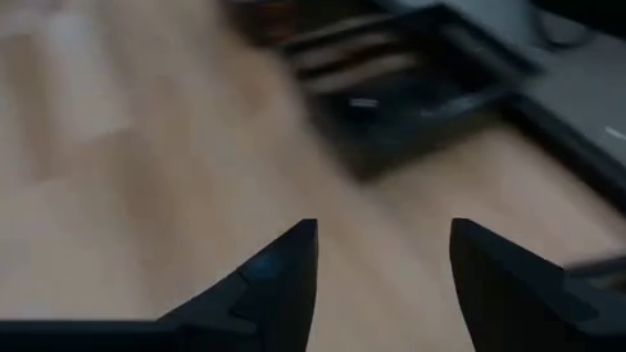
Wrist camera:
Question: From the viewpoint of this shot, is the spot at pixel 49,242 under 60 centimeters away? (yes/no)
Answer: Yes

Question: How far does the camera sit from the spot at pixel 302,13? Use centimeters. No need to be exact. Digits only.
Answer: 37

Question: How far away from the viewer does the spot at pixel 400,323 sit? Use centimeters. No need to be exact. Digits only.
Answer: 21

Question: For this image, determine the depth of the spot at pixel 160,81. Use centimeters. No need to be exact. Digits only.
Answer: 35

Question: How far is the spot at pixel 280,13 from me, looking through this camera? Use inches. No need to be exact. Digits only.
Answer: 14

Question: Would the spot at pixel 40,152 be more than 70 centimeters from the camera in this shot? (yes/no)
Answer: No

